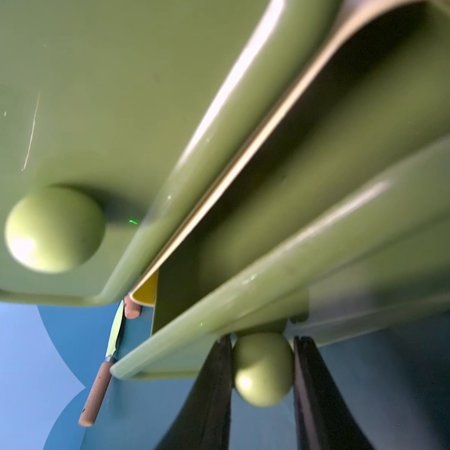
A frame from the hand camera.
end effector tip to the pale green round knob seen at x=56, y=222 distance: 8 centimetres
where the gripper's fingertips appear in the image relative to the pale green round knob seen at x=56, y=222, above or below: below
